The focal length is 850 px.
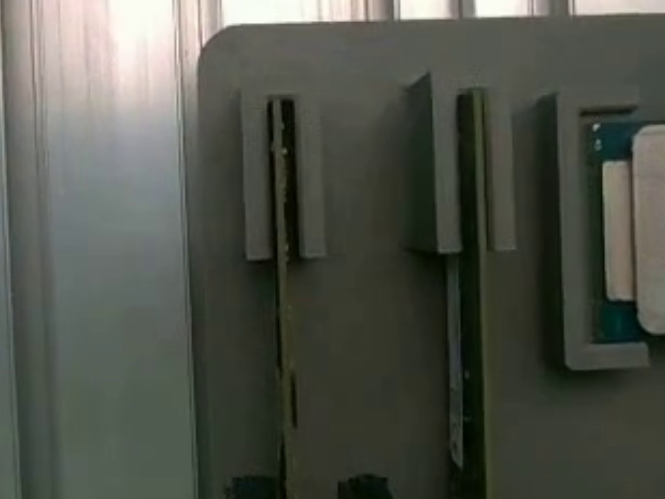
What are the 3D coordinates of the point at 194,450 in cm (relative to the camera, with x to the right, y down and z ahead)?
(-3.1, 4.4, 18.7)

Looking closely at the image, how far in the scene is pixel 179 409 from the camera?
0.19m

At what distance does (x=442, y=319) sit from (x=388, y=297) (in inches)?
0.49

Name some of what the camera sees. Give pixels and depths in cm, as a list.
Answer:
- ram [283,248]: 15.8 cm

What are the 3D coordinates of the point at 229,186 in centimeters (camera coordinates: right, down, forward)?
(-2.3, -1.4, 18.2)

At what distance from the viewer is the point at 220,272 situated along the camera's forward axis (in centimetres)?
18.3

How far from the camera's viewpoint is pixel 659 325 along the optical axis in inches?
7.01

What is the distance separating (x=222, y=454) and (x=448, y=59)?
3.89 inches

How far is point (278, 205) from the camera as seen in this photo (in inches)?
6.19

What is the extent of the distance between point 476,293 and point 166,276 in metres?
0.07

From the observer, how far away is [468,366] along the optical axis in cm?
17.1

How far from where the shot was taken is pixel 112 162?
18.4cm

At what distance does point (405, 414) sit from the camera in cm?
18.6

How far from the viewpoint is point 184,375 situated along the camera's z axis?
0.611ft

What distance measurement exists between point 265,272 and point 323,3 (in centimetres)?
6.1
